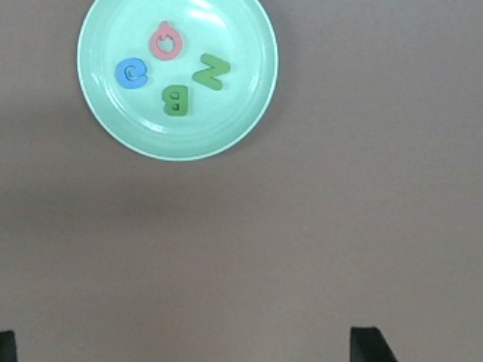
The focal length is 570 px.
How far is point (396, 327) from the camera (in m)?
0.63
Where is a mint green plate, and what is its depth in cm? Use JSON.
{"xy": [177, 43], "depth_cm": 57.4}
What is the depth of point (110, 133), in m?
0.58
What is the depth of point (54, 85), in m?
0.59
